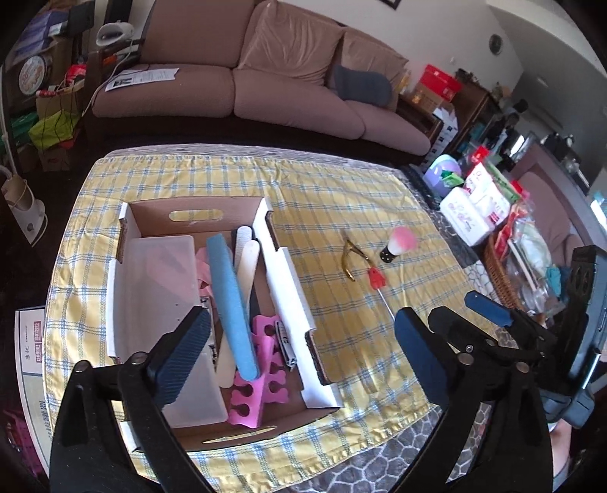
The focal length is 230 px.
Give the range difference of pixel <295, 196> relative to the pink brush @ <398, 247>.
5.6 centimeters
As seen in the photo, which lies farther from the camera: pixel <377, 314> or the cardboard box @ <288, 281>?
pixel <377, 314>
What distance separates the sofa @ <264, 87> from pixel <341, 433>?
111.3 centimeters
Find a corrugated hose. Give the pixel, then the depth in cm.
not visible
